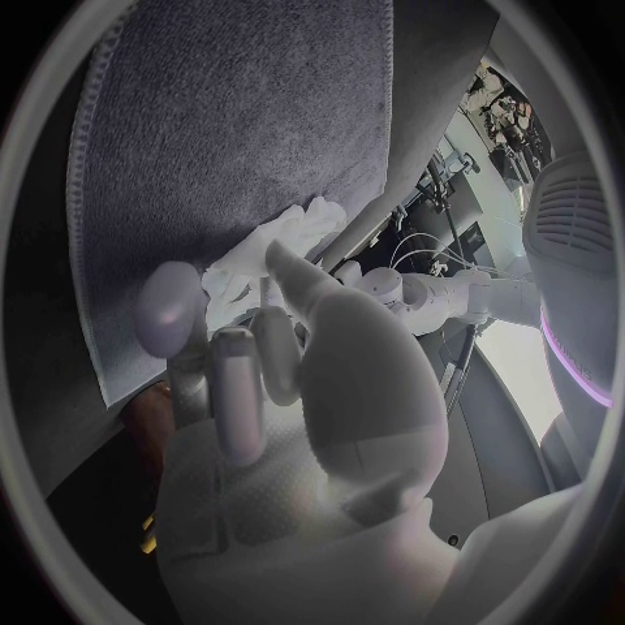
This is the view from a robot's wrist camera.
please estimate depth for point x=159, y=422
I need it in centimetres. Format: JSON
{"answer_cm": 15.7}
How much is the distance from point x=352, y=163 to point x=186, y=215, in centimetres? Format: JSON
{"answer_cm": 13.3}
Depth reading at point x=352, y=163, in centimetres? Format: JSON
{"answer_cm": 12.9}
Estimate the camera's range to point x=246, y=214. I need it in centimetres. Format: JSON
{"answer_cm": 9.8}
